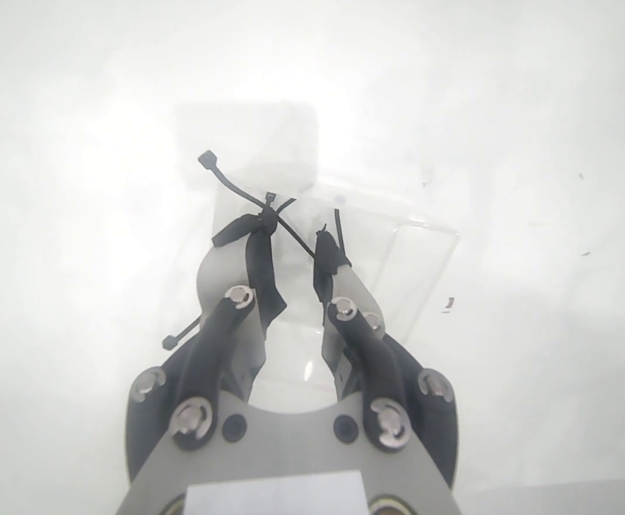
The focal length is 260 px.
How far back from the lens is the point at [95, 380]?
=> Approximately 18.3 centimetres
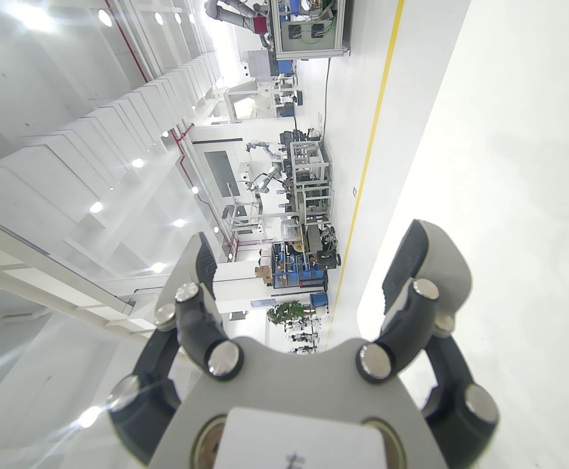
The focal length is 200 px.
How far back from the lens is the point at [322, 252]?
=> Approximately 436.1 centimetres
